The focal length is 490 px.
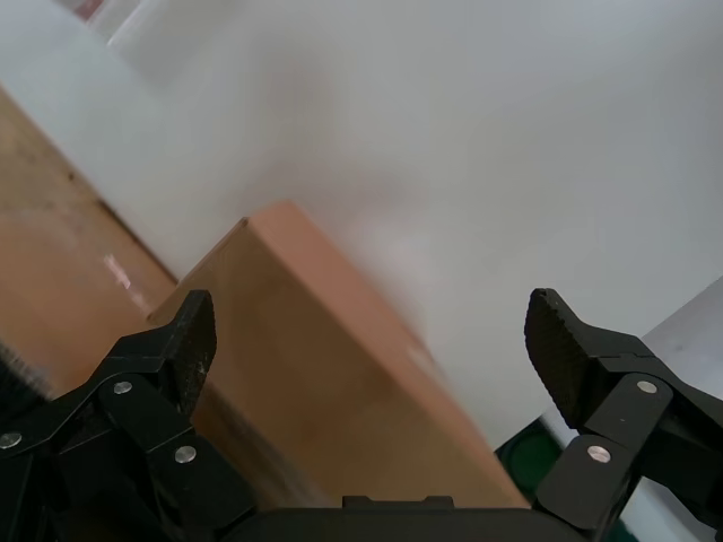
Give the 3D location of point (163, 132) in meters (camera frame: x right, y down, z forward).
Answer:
(-0.156, -0.109, 0.378)

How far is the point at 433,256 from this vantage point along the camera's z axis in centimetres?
43.9

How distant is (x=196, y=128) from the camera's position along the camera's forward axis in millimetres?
381

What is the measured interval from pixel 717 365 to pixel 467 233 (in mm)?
661

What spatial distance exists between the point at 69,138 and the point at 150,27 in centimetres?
10.5

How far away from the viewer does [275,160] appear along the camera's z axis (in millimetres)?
397

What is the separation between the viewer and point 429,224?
16.97 inches

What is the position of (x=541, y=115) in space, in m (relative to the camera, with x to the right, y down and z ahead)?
(0.149, -0.130, 0.420)

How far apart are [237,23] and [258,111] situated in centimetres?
6.5

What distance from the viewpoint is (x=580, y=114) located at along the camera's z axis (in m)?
0.425

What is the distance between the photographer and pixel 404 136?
408mm

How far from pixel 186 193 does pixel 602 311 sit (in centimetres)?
39.2

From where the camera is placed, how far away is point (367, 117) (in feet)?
1.313

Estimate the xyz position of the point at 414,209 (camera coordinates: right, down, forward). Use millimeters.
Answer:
(44, -53, 425)

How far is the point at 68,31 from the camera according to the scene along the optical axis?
1.143 feet

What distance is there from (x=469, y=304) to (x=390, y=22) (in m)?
0.247

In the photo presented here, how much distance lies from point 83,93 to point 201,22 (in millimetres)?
105

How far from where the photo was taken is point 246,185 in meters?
0.399
